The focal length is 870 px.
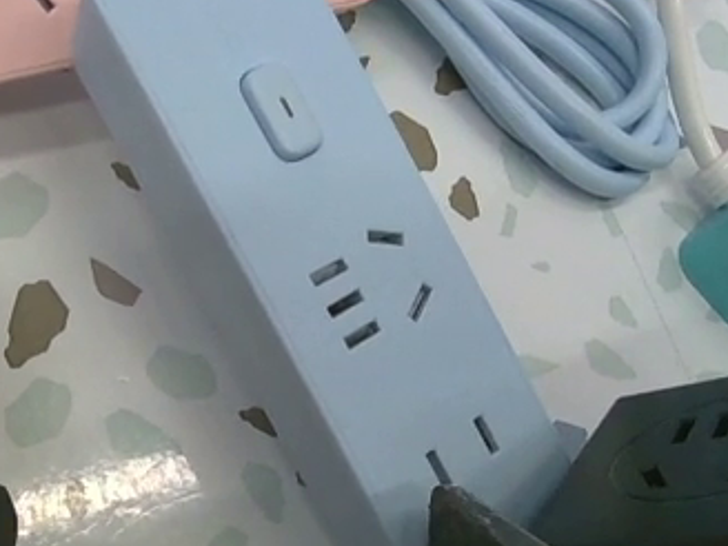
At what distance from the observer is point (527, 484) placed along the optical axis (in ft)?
0.543

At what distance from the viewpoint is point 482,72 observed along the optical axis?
9.52 inches

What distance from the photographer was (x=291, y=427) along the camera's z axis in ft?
0.534

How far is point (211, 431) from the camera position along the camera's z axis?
184mm

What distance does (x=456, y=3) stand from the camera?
238 millimetres

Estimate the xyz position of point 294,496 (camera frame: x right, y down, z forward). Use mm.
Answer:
(-15, 49, 185)

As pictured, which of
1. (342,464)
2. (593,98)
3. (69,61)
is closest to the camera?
(342,464)

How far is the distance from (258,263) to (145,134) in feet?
0.103

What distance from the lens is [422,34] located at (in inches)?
10.09

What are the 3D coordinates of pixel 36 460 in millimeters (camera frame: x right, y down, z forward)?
(-66, 38, 167)

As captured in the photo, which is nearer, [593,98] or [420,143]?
[420,143]

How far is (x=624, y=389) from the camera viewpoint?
0.763 feet

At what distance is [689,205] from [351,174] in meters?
0.144

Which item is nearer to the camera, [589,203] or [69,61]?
[69,61]

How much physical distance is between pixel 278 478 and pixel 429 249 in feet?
0.198

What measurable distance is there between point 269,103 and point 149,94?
21 millimetres

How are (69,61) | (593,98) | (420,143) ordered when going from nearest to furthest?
(69,61)
(420,143)
(593,98)

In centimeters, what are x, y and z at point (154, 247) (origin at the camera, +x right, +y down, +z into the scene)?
(-4.8, -0.6, 19.7)

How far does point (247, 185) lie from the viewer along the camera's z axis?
6.05 inches

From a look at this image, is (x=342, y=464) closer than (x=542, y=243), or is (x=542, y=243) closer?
(x=342, y=464)

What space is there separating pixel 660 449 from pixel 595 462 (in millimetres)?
11

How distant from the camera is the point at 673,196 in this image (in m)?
0.269
